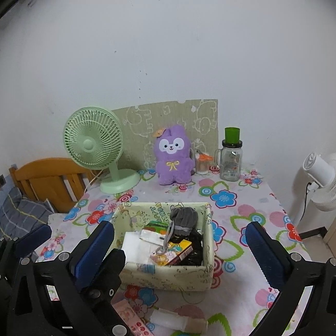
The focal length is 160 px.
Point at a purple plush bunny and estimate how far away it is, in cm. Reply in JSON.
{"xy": [172, 155], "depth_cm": 54.9}
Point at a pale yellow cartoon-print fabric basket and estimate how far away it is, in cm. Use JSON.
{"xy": [168, 274], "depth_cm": 19.7}
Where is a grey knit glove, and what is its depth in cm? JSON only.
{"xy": [184, 220], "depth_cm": 29.3}
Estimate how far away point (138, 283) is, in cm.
23.5
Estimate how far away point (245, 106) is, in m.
0.552
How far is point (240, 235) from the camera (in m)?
0.341
